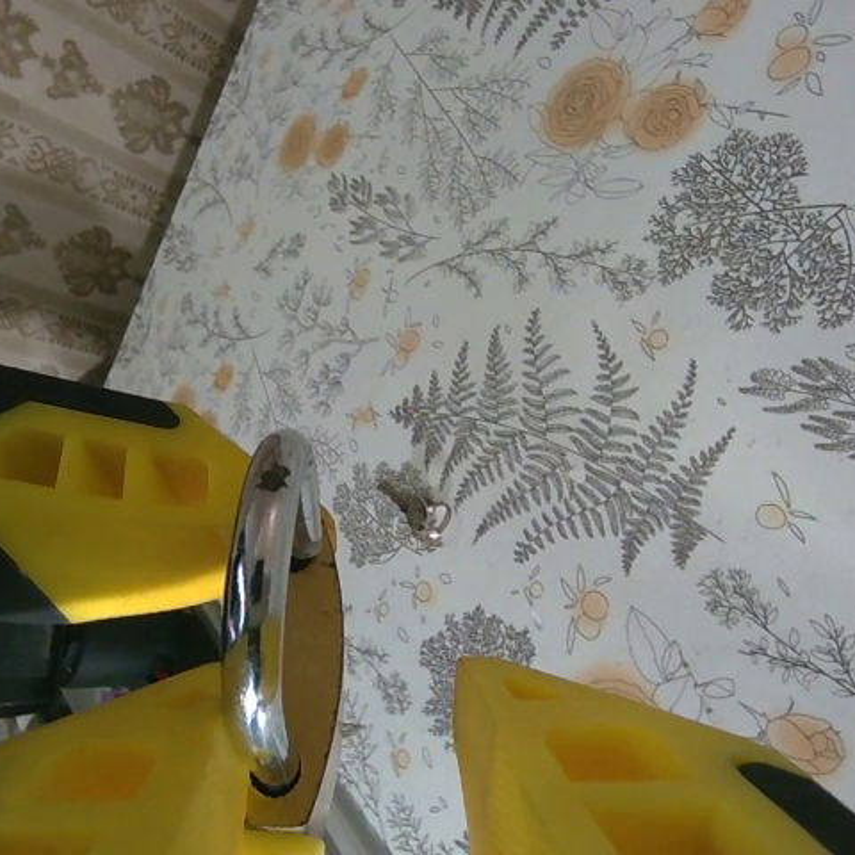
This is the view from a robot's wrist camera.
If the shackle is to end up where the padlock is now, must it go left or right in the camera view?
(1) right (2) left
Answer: 1
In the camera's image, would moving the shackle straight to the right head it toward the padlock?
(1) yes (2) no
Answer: 1
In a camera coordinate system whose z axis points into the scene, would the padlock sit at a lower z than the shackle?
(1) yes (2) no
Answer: 2
